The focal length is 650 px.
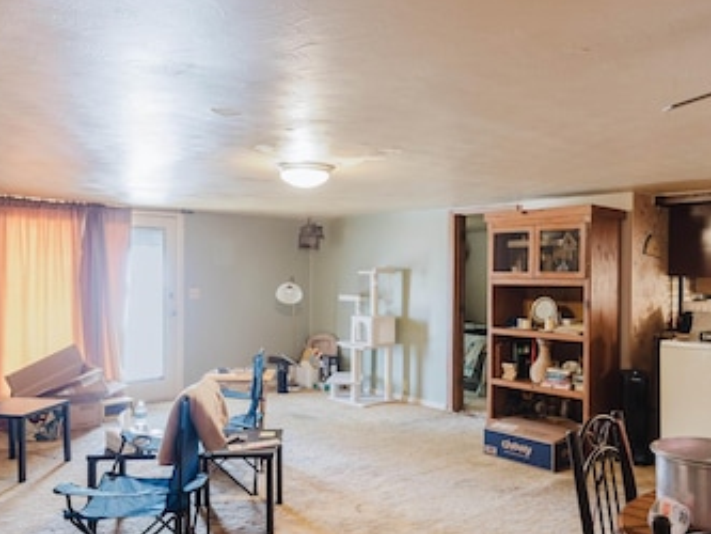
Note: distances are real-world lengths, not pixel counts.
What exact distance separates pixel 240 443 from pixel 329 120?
197 cm

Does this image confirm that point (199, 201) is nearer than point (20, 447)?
No

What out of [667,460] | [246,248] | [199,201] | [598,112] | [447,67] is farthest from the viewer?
[246,248]

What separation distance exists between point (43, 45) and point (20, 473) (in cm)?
331

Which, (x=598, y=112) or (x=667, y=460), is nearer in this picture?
(x=667, y=460)

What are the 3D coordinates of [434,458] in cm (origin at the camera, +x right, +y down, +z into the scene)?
(62, 148, 491)

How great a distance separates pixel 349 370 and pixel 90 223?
330 cm

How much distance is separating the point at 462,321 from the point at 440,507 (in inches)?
113

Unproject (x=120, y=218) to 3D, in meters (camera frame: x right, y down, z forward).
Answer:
(-2.34, -0.47, 6.59)

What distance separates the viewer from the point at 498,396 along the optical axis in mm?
5480

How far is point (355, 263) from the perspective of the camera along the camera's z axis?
780 cm

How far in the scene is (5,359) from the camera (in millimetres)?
5853

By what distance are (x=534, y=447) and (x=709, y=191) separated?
2.55 metres

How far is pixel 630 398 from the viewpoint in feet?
16.0

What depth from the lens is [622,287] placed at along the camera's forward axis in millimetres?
5272

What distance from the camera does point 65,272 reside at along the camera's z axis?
20.4 feet

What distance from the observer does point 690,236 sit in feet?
17.8

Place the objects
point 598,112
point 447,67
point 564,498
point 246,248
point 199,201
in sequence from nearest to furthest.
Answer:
point 447,67 < point 598,112 < point 564,498 < point 199,201 < point 246,248

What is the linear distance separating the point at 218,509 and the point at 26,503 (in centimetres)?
117

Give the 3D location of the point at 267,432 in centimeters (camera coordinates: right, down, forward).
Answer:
(-56, 108, 419)

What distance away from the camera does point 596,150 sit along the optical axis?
3604mm

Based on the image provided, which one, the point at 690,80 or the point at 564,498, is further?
the point at 564,498

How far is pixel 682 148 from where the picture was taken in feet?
11.5
